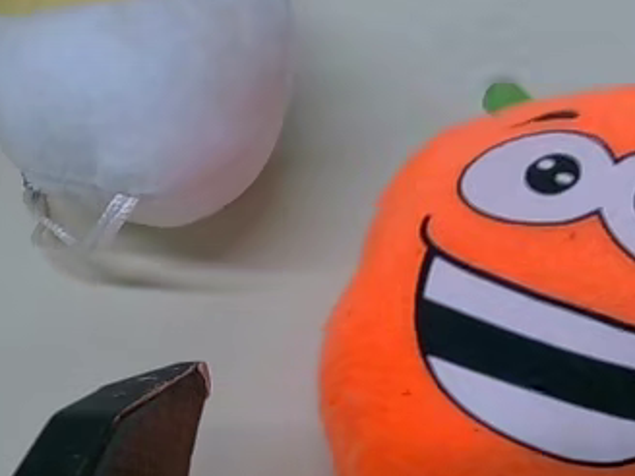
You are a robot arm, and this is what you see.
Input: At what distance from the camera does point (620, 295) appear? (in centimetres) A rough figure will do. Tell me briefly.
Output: 10 centimeters, roughly.
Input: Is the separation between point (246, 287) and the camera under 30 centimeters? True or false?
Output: True.
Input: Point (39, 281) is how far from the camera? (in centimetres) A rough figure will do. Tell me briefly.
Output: Estimated at 17 centimeters.
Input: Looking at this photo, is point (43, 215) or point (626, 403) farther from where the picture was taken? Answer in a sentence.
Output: The more distant is point (43, 215).
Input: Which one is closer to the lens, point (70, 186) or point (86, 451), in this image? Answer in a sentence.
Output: Point (86, 451) is in front.
